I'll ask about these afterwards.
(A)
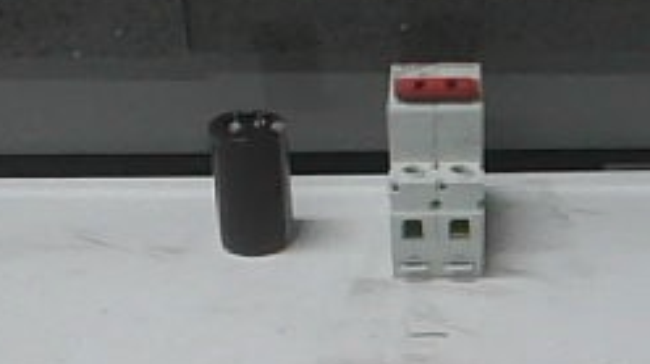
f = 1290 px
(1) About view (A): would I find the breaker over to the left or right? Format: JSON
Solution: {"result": "right"}
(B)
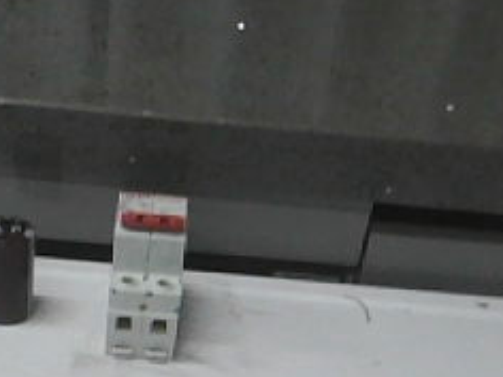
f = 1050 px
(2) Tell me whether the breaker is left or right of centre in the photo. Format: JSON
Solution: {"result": "left"}
